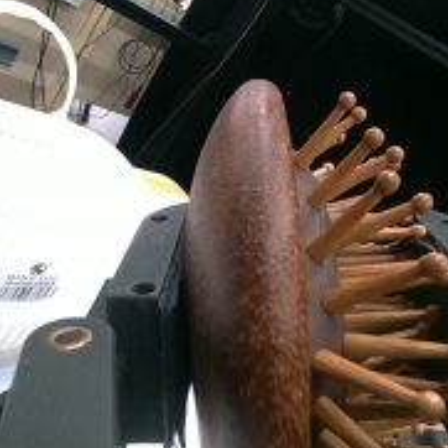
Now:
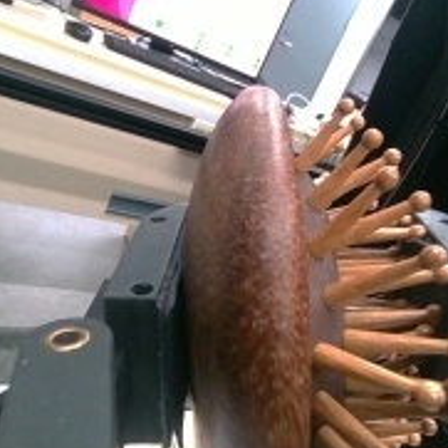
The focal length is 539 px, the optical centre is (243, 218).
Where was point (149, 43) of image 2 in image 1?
out of view
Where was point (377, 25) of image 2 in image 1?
out of view
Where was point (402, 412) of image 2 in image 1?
on the gripper
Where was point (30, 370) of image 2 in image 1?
on the gripper
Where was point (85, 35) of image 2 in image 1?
out of view
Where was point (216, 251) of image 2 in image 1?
on the gripper
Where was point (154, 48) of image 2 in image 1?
out of view
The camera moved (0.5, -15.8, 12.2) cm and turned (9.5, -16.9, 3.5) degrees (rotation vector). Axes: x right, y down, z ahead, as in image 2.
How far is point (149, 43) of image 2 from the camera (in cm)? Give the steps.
In image 1: out of view, so can't triangulate
Depth ≈ 160.4 cm
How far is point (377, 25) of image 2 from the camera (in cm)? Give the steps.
In image 1: out of view, so can't triangulate
Depth ≈ 507.5 cm
